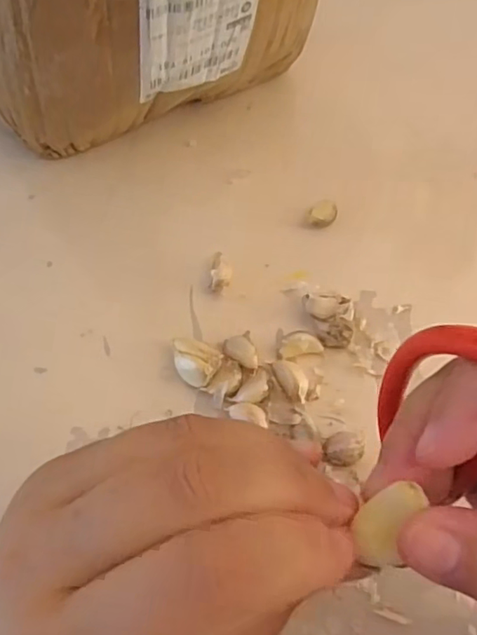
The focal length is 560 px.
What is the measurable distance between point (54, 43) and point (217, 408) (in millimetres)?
214

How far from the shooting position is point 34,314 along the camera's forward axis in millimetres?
327

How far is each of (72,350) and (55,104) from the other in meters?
0.149

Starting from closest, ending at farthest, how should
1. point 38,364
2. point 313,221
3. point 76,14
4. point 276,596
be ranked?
point 276,596 < point 76,14 < point 38,364 < point 313,221

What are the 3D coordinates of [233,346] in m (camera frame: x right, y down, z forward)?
(-0.003, 0.016, 0.312)

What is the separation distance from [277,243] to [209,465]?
244 mm

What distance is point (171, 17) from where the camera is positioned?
283mm

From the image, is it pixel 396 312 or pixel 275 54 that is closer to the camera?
pixel 396 312

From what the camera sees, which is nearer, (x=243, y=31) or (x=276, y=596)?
(x=276, y=596)

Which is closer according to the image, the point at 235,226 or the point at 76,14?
the point at 76,14

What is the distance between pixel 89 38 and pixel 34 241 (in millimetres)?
131

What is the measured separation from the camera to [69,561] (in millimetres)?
120

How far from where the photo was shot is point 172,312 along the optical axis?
0.332 m

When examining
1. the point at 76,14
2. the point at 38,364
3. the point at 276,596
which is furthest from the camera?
the point at 38,364

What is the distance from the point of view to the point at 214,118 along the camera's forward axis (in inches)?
16.42

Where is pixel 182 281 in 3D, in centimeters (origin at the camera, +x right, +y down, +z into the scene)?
(-3.5, -2.2, 34.2)

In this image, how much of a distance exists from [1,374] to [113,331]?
0.065 metres

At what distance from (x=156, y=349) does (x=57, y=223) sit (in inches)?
4.61

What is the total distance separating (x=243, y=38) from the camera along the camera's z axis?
0.331 meters

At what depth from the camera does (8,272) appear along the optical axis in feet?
1.122

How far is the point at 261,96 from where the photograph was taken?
0.432 metres

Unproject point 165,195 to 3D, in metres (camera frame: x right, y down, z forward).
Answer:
(-0.050, -0.083, 0.377)

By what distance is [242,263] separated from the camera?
1.145ft
